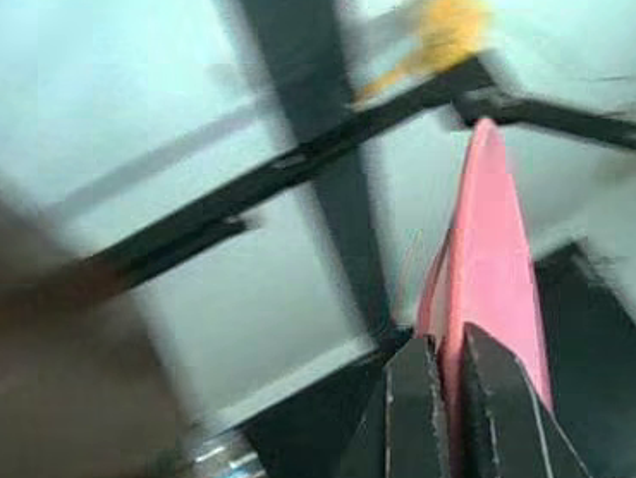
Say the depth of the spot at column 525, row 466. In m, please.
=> 0.075 m
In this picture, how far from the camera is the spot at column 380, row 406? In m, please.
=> 0.086 m
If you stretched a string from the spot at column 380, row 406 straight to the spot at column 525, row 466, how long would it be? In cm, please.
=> 1.9 cm
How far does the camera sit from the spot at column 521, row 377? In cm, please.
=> 9.0 cm
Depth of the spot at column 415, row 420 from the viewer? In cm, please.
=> 8.2 cm
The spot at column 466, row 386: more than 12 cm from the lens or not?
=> No
